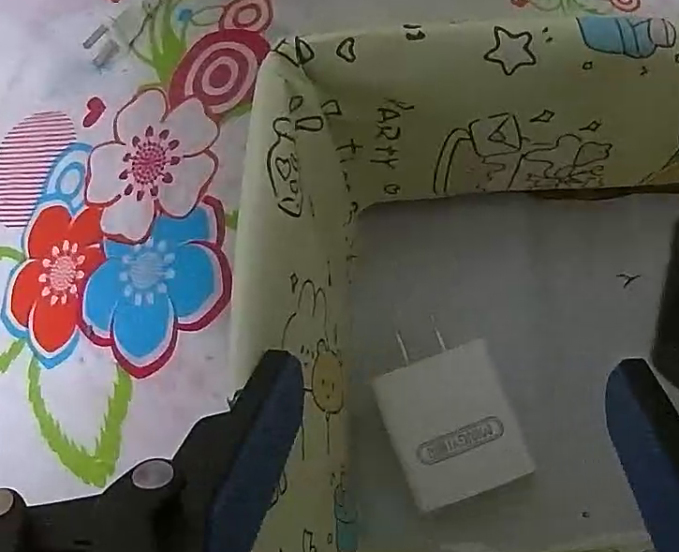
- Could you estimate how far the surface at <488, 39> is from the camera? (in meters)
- About 0.133 meters.
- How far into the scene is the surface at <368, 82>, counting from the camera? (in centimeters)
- About 14.8 centimeters.
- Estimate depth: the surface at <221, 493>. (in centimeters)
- About 7.8 centimeters.
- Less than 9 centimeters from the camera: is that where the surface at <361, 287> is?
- No.
